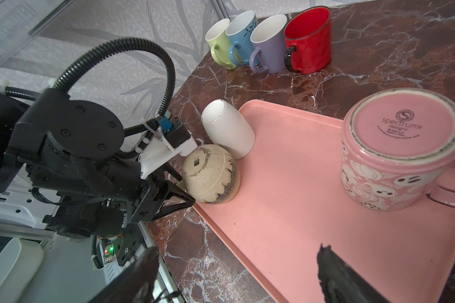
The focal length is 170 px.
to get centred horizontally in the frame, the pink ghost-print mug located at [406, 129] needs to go left.
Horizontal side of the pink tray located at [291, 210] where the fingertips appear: left
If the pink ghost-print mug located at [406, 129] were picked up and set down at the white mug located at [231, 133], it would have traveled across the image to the left.
